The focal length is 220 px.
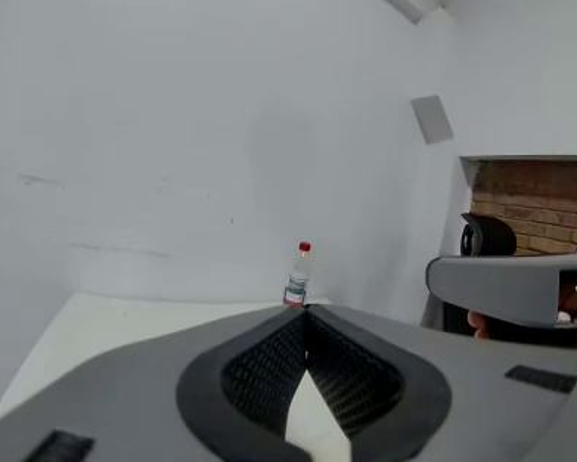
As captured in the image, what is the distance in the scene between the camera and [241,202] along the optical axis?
0.664m

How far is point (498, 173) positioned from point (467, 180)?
0.525 feet

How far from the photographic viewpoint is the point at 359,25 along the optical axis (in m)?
0.658

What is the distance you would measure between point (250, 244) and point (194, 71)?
0.547 meters

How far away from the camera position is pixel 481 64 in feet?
2.131

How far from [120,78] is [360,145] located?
0.830 m

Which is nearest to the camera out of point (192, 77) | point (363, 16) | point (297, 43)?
point (192, 77)

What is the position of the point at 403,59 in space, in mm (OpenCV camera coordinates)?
(551, -803, 782)

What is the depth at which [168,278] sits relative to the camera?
632 mm

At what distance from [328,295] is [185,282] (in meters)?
0.529

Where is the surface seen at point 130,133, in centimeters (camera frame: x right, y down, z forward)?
(-43.1, -24.4, 49.6)

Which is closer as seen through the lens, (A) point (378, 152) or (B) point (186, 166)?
(B) point (186, 166)

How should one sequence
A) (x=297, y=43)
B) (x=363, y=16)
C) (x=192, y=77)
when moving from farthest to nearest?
(x=363, y=16) → (x=297, y=43) → (x=192, y=77)

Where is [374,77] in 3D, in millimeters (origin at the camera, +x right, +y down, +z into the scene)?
(354, -628, 740)

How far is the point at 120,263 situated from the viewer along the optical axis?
56.8 cm

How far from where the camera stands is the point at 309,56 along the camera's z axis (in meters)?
0.620

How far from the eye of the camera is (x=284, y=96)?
62.8 centimetres

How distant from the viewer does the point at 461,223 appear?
93.7cm

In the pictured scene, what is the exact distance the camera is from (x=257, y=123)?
620 millimetres

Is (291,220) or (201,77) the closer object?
(201,77)

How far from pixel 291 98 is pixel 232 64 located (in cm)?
21.6

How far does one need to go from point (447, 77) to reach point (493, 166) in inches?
19.50
